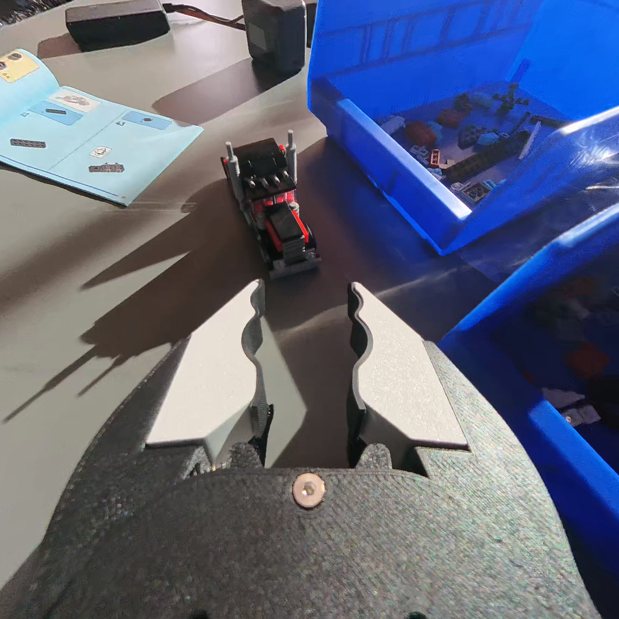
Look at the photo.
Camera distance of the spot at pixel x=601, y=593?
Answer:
12.3 cm.
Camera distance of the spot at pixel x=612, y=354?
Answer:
17.2 cm.
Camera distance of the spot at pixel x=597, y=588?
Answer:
12.4 cm.
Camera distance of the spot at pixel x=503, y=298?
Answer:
10.4 cm.
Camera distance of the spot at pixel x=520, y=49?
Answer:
31.0 cm.
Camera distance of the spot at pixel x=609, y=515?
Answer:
9.7 cm.
